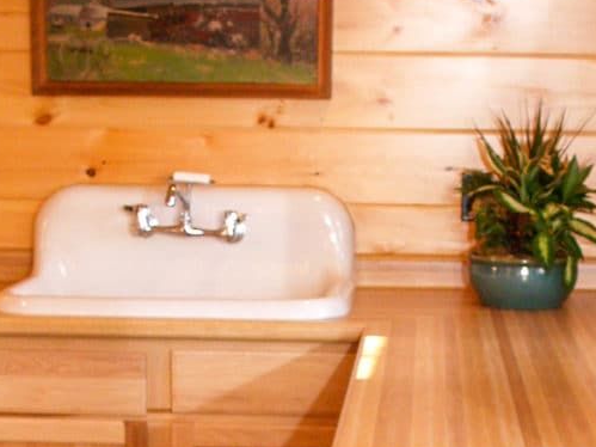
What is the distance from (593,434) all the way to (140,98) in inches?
64.1

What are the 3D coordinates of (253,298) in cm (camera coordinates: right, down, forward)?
(-10, 18, 316)

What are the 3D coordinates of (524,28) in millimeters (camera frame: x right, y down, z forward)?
(534, -458, 3140)

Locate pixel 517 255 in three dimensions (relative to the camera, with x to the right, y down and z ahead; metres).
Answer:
(0.49, 0.07, 2.96)

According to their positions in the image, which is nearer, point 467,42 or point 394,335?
point 394,335

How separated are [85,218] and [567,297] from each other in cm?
115

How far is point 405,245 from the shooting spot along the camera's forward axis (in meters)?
3.23

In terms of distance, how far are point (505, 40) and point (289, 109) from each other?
536 millimetres

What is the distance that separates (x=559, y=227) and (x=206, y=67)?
92 centimetres

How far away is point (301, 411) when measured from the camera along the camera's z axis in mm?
2724

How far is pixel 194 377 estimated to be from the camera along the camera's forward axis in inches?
108

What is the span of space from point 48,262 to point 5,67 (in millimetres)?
484

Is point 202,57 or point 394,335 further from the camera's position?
point 202,57

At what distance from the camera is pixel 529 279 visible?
9.60 ft

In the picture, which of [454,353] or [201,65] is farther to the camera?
[201,65]

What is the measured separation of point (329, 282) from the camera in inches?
123

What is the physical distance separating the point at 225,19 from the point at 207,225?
0.49 m

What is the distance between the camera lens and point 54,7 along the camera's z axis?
10.5ft

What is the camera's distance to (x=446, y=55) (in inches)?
124

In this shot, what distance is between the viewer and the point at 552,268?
292 centimetres

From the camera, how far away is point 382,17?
3160 mm
